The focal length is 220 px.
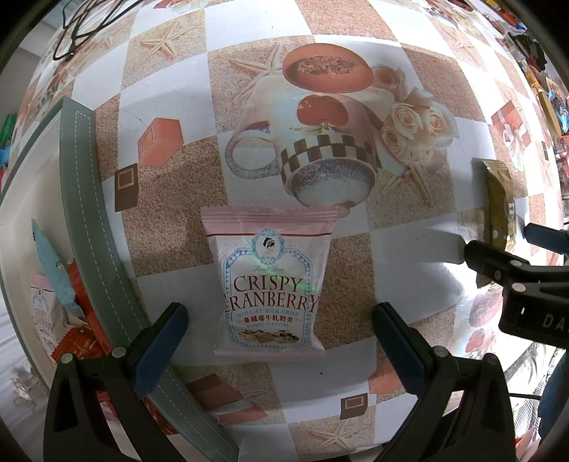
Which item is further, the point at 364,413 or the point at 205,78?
the point at 364,413

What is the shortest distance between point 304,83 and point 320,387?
0.169m

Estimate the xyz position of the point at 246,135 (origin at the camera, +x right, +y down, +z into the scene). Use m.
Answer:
(-0.015, -0.049, 0.092)

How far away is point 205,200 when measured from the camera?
97 mm

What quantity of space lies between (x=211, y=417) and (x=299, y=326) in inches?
4.12

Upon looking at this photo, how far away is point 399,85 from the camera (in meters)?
0.085

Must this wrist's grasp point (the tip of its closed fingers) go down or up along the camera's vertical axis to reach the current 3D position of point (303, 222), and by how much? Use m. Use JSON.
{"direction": "up", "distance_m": 0.043}

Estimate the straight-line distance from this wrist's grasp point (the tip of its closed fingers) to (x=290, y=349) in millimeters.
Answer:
35

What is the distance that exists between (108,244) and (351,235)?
129 millimetres

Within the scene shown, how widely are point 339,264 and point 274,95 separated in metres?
0.088

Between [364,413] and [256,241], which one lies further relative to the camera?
[364,413]

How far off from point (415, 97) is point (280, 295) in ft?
0.435

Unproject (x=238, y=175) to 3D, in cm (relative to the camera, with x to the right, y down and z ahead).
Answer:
(-1.9, -3.0, 9.5)

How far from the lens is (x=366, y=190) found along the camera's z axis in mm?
96

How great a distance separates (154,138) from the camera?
90 millimetres

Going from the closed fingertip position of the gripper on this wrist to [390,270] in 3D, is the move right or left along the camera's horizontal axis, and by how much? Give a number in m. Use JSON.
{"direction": "right", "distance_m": 0.057}

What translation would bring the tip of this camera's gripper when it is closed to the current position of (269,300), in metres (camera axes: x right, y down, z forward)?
(-0.005, -0.007, -0.031)

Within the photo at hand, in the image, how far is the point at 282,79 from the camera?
8.7 cm

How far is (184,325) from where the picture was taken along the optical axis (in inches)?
3.92

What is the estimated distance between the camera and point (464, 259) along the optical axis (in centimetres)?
10.1

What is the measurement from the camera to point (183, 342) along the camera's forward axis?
10.7 centimetres

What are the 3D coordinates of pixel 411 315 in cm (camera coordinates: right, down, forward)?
(7.6, 4.2, 10.5)

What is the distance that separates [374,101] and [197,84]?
0.092 metres

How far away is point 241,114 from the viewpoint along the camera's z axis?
0.089 m
